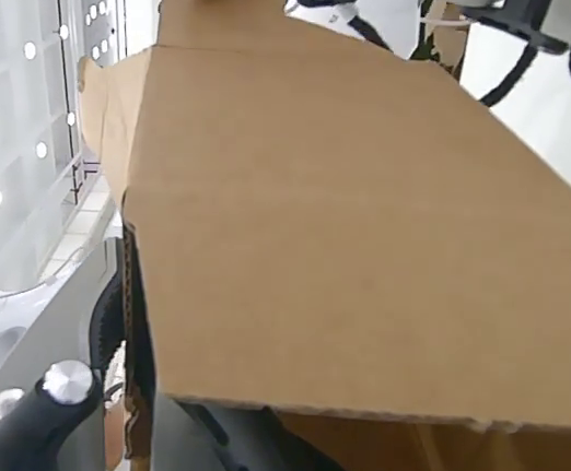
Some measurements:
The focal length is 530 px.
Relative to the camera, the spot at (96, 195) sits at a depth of 664.1 cm.
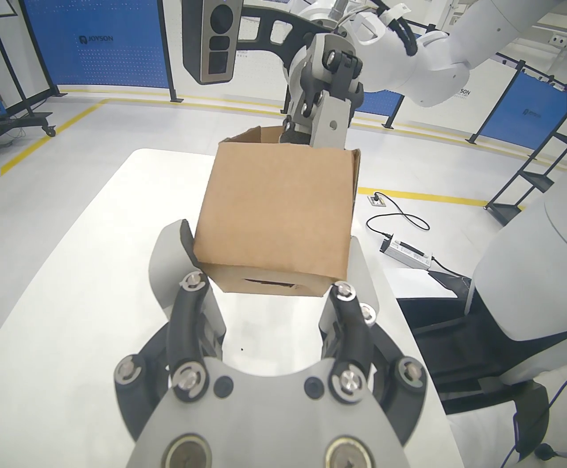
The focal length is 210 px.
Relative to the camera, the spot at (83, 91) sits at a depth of 243.8 cm.
